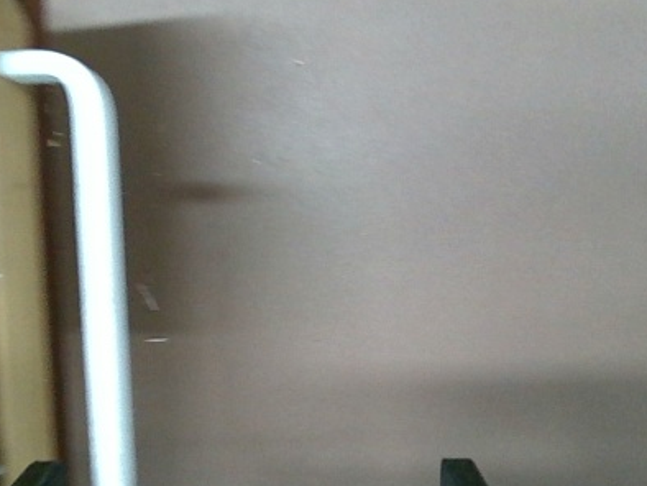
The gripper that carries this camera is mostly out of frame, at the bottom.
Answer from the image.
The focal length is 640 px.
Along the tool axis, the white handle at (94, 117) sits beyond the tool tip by 43 mm.
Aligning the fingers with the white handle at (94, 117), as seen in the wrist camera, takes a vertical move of 96 mm up.
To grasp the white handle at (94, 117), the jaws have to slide left.
